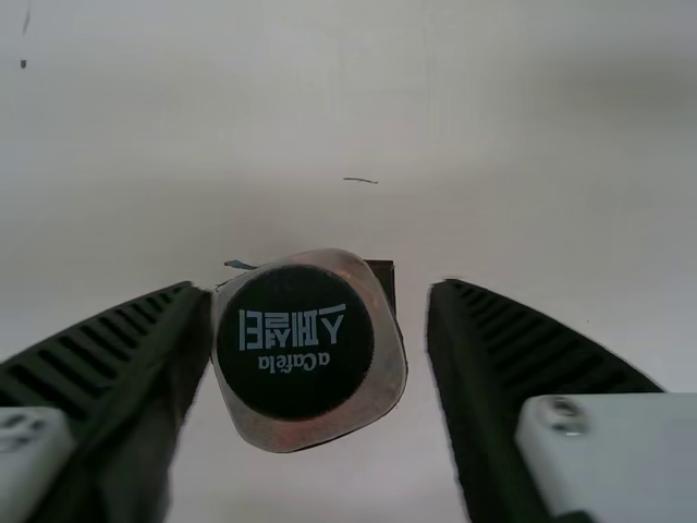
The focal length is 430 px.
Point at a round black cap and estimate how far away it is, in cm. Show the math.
Position in the image: (296, 342)
Opposite edges: (218, 342), (373, 342)
Span in pixels = 373 - 218 = 155 px
Actual span ~ 3.8 cm
Depth = focal length * actual span / span in pixels = 430 * 3.8 / 155 = 10.5 cm
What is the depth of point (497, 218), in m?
0.290
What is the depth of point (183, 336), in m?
0.102
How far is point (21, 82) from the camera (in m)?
0.300
